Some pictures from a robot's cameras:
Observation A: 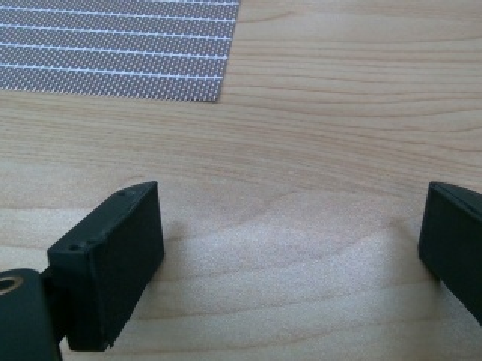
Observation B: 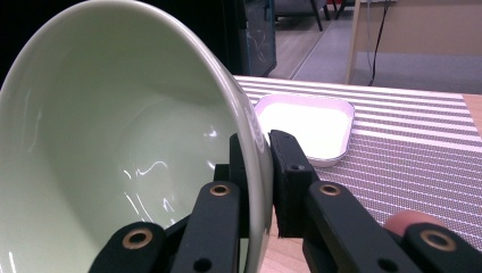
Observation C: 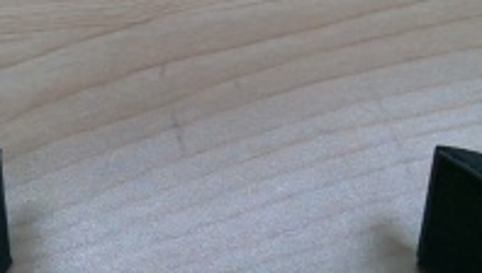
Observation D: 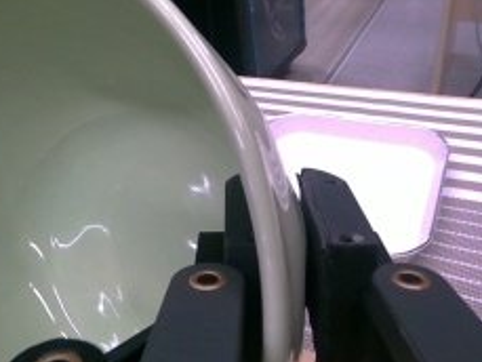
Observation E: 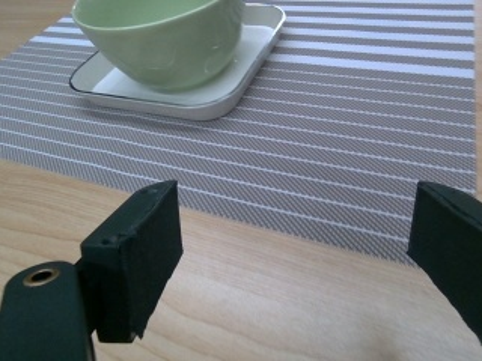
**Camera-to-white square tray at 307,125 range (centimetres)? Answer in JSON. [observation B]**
{"answer_cm": 37.3}

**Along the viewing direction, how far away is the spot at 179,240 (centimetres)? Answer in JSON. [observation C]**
{"answer_cm": 10.3}

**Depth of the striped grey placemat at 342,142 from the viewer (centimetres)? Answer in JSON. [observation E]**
{"answer_cm": 20.0}

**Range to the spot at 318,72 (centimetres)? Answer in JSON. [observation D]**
{"answer_cm": 196.1}

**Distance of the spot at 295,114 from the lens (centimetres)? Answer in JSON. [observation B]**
{"answer_cm": 40.2}

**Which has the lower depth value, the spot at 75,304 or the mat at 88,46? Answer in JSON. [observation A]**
{"answer": "spot at 75,304"}

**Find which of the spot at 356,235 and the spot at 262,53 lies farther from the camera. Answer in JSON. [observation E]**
{"answer": "spot at 262,53"}

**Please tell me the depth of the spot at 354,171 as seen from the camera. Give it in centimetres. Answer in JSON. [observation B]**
{"answer_cm": 29.3}

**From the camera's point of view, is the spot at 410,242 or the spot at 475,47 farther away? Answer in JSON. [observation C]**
{"answer": "spot at 475,47"}

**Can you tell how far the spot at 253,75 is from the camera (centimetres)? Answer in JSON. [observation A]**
{"answer_cm": 13.7}

